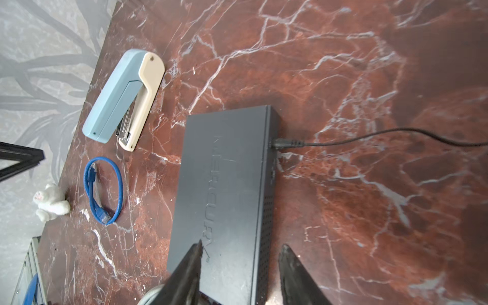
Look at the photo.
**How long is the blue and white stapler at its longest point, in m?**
0.140 metres

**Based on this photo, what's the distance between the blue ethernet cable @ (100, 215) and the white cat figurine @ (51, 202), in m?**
0.192 metres

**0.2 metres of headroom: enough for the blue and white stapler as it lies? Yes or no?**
Yes

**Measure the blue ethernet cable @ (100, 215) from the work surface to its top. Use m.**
0.018 metres

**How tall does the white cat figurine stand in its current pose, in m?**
0.049 metres

